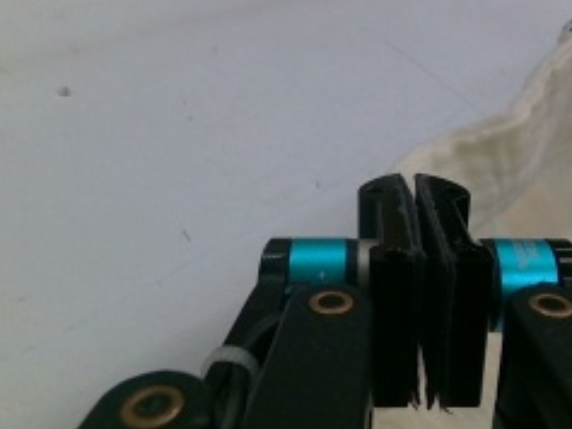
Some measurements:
Estimate how far from the lens point (88,239) is. [inches] Roughly is fine. Reply in plain English. -> It's roughly 8 inches from the lens.
Point (413,266) is how far from the camera (inches)? Roughly is fine. Reply in plain English. -> Depth: 3 inches.
If I'm looking through this camera, how far away is point (223,288) (inches)? Roughly is fine. Reply in plain English. -> Roughly 8 inches.
Quick one: depth of point (109,27) (inches)? Roughly is fine. Reply in plain English. -> Around 12 inches.
